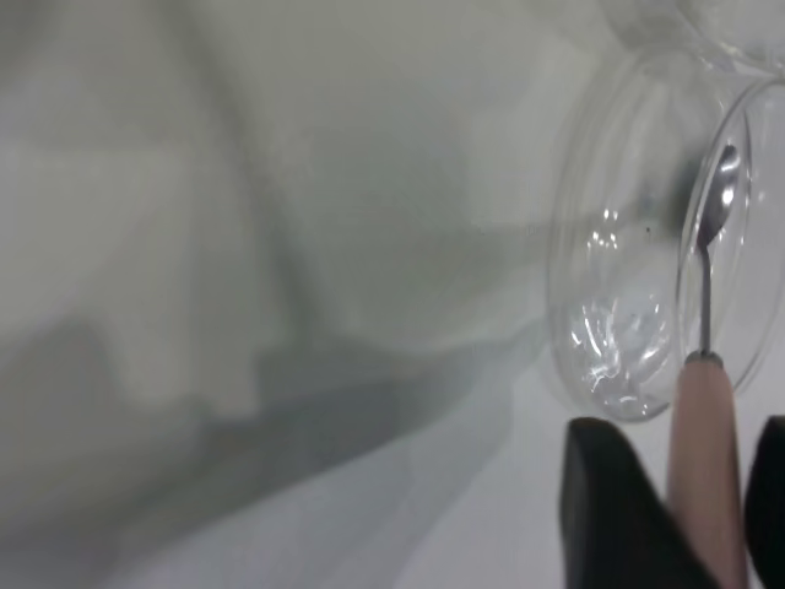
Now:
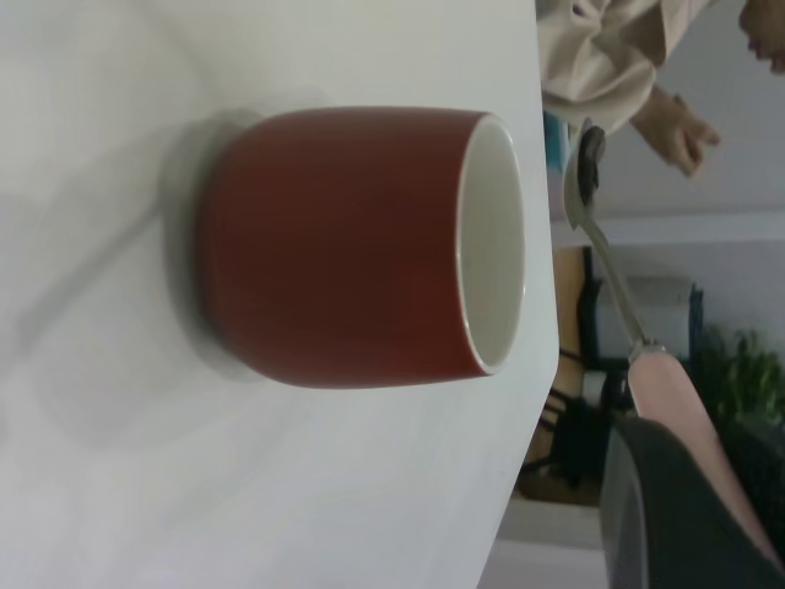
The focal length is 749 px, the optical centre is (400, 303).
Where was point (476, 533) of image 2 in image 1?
out of view
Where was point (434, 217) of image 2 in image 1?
out of view
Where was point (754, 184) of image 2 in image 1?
out of view
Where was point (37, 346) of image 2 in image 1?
out of view
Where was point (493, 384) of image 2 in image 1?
out of view
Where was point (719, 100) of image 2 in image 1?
out of view
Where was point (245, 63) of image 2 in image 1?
out of view
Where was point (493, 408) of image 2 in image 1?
out of view
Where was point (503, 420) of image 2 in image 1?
out of view
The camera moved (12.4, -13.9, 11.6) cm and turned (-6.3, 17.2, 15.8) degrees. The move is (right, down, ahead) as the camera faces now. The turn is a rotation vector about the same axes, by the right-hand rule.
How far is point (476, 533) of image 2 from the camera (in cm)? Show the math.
Same point in image 1: out of view, so can't triangulate
Estimated depth: about 53.9 cm
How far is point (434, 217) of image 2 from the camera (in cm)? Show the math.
Same point in image 1: out of view, so can't triangulate
Estimated depth: about 20.0 cm
